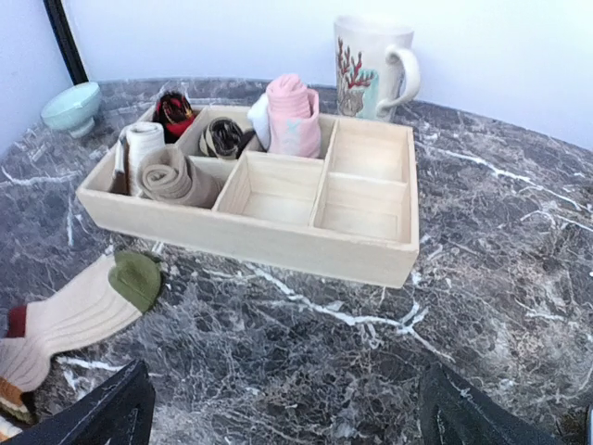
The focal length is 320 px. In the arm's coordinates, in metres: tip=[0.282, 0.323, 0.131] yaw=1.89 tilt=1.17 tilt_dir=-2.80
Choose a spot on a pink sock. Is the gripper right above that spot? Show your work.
Pink sock: at (293, 107)
Where the gripper would land: (299, 420)
Gap right in the image ≈ 0.003 m
Gap up in the image ≈ 0.214 m
Image right, in the arm's axes = (cos(yaw), sin(yaw)) = (cos(1.89), sin(1.89)) = (-0.314, 0.949)
Image up, in the arm's axes = (-sin(yaw), cos(yaw)) = (-0.949, -0.314)
Move = gap right × image right + gap up × image up = 0.003 × (-0.314, 0.949) + 0.214 × (-0.949, -0.314) = (-0.204, -0.064) m
New position = tip + move = (0.282, 0.323) + (-0.204, -0.064) = (0.078, 0.259) m
Length of the move = √((-0.204)² + (-0.064)²) = 0.214 m
Lined up (within 0.02 m)? 0.214 ≥ 0.02, so no
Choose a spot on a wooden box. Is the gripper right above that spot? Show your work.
Wooden box: at (334, 215)
Where the gripper would land: (299, 420)
Gap right in the image ≈ 0.037 m
Gap up in the image ≈ 0.172 m
Image right, in the arm's axes = (cos(yaw), sin(yaw)) = (cos(1.89), sin(1.89)) = (-0.314, 0.949)
Image up, in the arm's axes = (-sin(yaw), cos(yaw)) = (-0.949, -0.314)
Move = gap right × image right + gap up × image up = 0.037 × (-0.314, 0.949) + 0.172 × (-0.949, -0.314) = (-0.175, -0.019) m
New position = tip + move = (0.282, 0.323) + (-0.175, -0.019) = (0.107, 0.304) m
Length of the move = √((-0.175)² + (-0.019)²) = 0.176 m
Lined up (within 0.02 m)? 0.176 ≥ 0.02, so no
